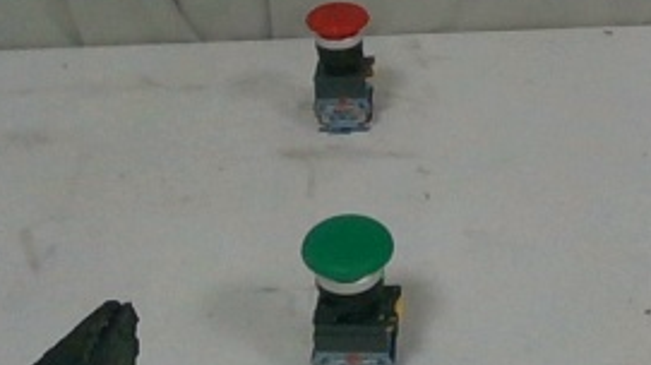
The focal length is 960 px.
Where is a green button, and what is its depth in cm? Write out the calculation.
Location: (349, 248)
Edge pixels: (303, 248), (392, 248)
Apparent size = 392 - 303 = 89 px
Actual size ≈ 3.6 cm
Depth = focal length × actual size / apparent size = 960 × 3.6 / 89 = 38.8 cm
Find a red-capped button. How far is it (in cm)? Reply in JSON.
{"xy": [332, 20], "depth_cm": 57.8}
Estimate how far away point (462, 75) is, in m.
0.664
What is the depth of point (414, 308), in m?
0.470
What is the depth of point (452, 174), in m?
0.567
